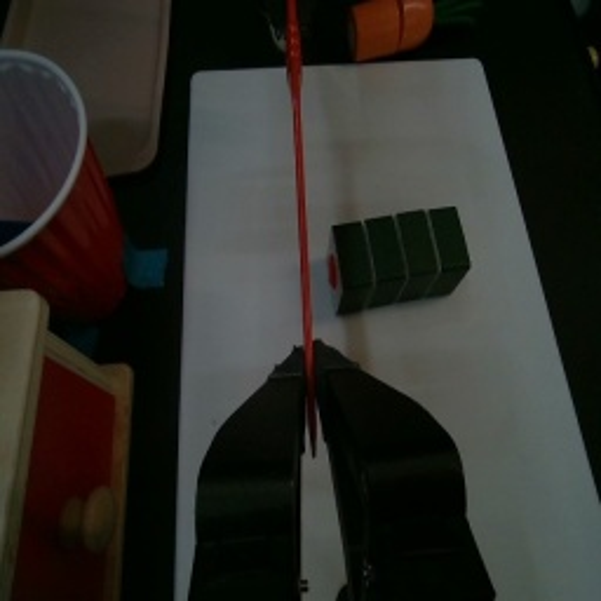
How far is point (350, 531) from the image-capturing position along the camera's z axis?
102 millimetres

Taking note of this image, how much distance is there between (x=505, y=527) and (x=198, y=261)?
24.3 cm

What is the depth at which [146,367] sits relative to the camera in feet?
0.832

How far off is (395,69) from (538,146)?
0.134 meters

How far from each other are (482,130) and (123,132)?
1.028ft

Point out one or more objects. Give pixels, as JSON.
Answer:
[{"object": "knife", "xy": [299, 188]}]

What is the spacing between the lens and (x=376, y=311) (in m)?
0.258

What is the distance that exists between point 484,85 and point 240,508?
1.171 feet

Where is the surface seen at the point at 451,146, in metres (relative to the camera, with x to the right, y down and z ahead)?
(0.125, -0.097, 0.300)

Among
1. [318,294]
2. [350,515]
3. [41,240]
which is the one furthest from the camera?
[318,294]

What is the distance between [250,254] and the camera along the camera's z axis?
0.272 metres

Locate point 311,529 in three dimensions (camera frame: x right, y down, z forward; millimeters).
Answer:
(5, 103, 216)

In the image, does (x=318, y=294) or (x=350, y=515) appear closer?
(x=350, y=515)

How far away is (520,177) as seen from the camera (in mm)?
298

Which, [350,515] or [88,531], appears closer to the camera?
[350,515]

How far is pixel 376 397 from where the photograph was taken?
9.3 cm

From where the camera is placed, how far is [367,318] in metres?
0.256

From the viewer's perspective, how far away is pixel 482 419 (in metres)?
0.235
